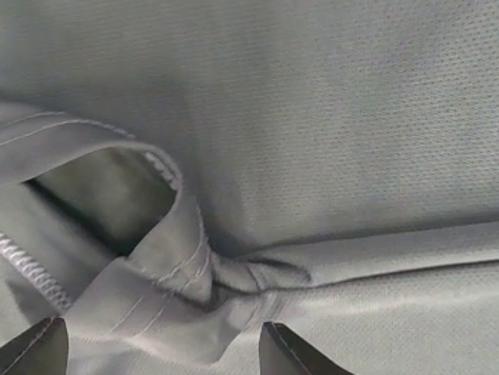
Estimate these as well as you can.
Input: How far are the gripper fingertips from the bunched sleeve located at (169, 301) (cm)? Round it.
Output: 2 cm
